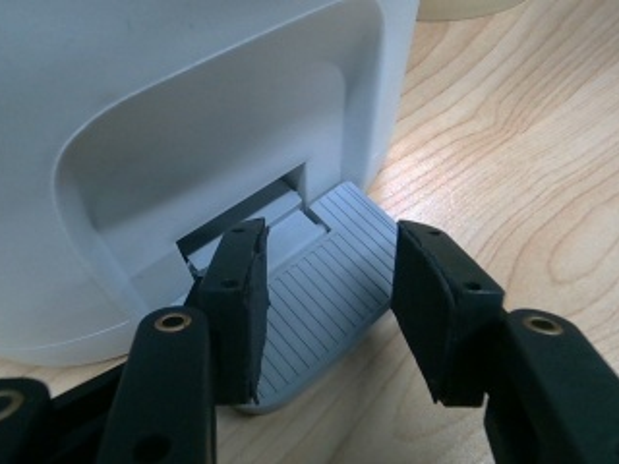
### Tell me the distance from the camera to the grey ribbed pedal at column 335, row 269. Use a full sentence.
The distance between the lens and the grey ribbed pedal at column 335, row 269 is 4.0 inches.

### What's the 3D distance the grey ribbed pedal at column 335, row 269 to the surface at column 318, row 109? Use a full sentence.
The 3D distance between the grey ribbed pedal at column 335, row 269 and the surface at column 318, row 109 comes to 1.6 inches.

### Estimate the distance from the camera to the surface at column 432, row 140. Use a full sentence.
The surface at column 432, row 140 lies at roughly 6.5 inches from the camera.

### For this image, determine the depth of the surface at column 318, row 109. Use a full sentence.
The camera sees the surface at column 318, row 109 at a depth of 4.1 inches.

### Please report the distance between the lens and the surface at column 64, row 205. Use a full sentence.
The distance between the camera and the surface at column 64, row 205 comes out to 2.6 inches.

